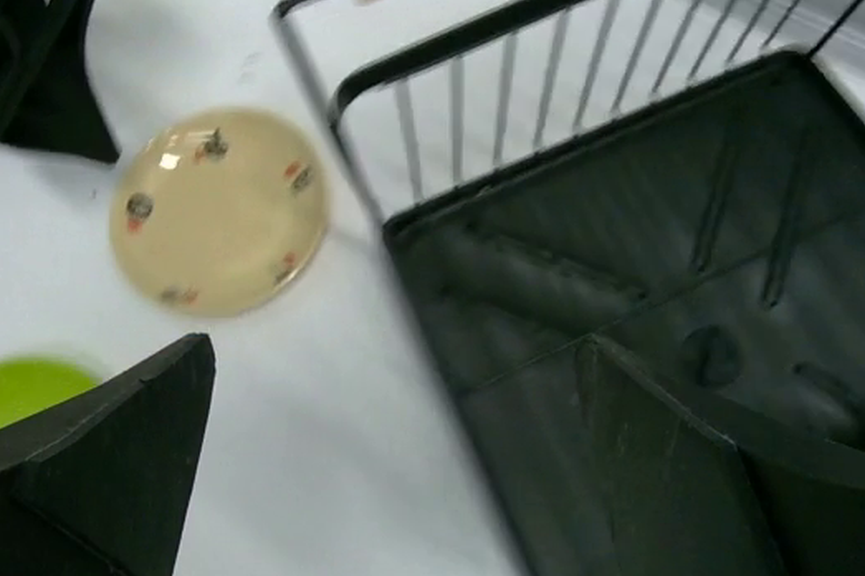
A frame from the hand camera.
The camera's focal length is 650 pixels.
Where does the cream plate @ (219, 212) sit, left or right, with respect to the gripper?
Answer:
left
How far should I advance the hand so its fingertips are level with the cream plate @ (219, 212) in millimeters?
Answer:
236 millimetres
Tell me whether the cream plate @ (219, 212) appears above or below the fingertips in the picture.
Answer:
above
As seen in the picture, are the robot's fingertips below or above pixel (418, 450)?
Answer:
above
